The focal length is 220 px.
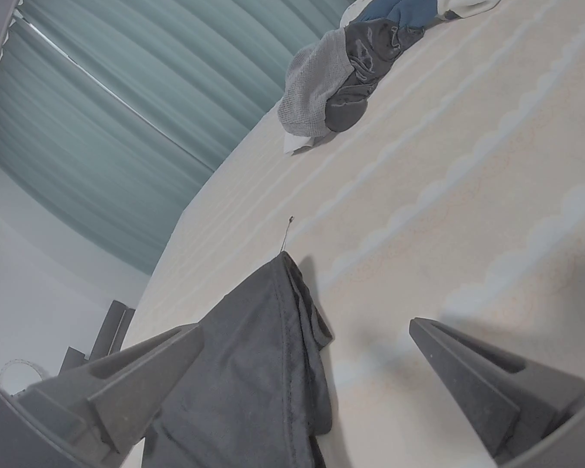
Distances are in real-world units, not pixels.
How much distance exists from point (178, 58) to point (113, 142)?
0.84m

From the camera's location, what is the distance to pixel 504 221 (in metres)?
0.09

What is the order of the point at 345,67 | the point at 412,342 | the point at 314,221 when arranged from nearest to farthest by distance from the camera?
1. the point at 412,342
2. the point at 314,221
3. the point at 345,67

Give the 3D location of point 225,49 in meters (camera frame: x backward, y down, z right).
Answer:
(-1.095, -1.136, -0.433)

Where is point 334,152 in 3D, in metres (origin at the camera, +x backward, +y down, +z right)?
(-0.281, -0.107, 0.056)

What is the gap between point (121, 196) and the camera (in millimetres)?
1677

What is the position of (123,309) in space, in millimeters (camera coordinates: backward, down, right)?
(-1943, 809, -1746)

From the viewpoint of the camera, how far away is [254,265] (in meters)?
0.28

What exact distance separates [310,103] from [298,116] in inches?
1.03

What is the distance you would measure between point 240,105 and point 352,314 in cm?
155.3

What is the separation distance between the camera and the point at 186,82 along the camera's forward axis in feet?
3.92

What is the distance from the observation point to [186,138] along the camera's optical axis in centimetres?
144.3

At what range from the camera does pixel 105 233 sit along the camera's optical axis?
1911mm

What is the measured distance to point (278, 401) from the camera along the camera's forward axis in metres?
0.13

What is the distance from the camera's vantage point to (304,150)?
0.37 metres

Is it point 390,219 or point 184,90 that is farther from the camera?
point 184,90

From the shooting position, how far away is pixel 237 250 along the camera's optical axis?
0.35 metres

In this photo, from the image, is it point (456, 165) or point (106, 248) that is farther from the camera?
point (106, 248)

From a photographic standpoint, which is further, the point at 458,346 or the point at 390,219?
the point at 390,219

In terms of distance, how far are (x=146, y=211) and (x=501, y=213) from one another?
2.24 metres

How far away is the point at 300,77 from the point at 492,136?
263mm

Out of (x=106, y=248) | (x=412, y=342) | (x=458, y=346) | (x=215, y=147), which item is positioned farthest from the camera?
(x=106, y=248)

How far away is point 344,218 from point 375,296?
0.09 meters
